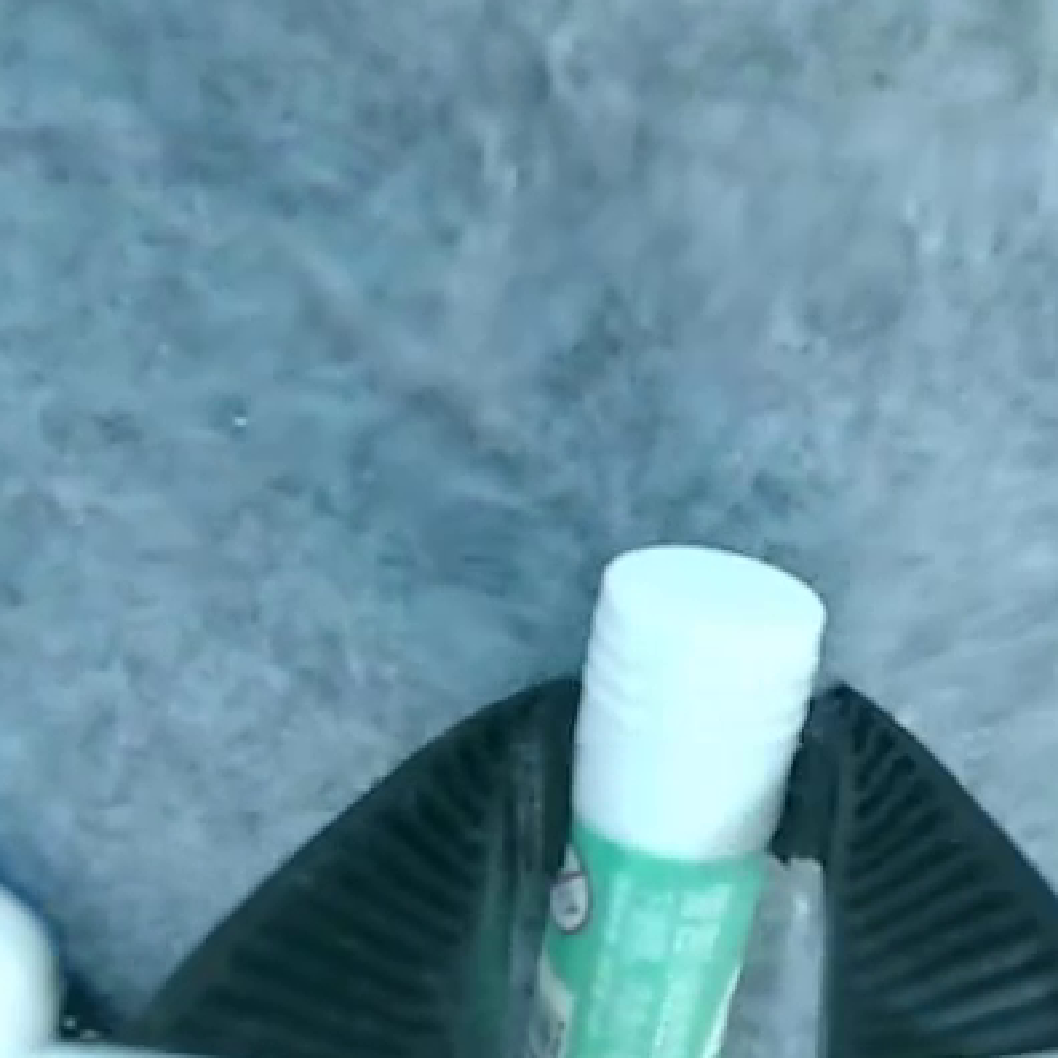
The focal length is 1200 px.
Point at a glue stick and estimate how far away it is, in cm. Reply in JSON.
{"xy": [706, 634], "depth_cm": 10.6}
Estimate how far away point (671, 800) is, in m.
0.11
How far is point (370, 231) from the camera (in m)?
0.12
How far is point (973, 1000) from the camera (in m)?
0.09
